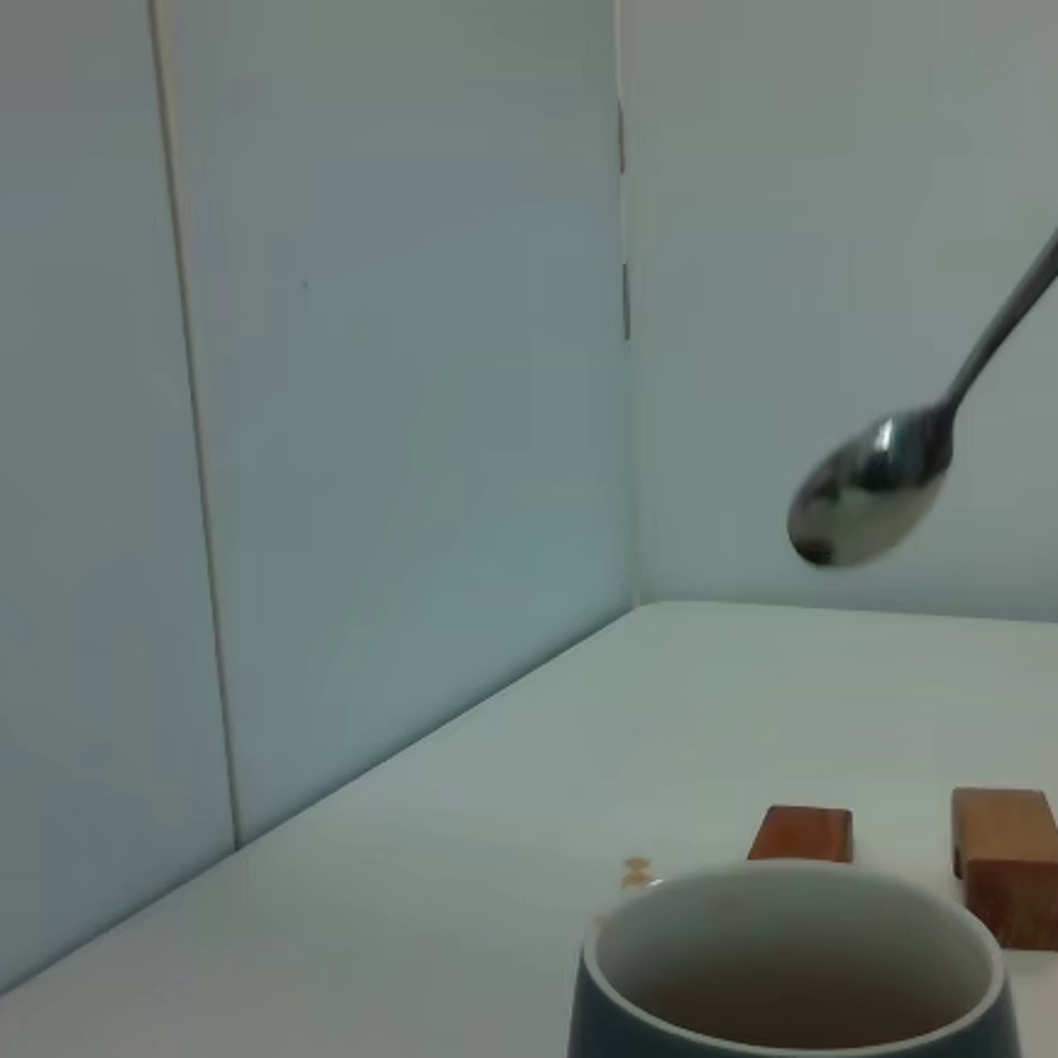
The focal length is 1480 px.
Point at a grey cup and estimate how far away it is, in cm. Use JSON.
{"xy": [783, 1015], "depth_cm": 31.1}
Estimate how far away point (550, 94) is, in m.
0.74
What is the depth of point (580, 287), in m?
0.79
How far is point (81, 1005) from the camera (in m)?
0.47
